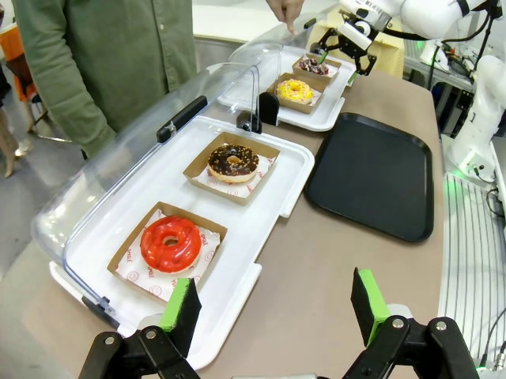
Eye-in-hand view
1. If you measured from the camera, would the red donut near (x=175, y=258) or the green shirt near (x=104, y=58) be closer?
The red donut.
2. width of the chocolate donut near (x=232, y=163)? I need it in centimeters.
9.1 centimetres.
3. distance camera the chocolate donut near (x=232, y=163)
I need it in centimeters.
51.6 centimetres.
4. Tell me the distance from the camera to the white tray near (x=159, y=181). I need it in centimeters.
52.3 centimetres.
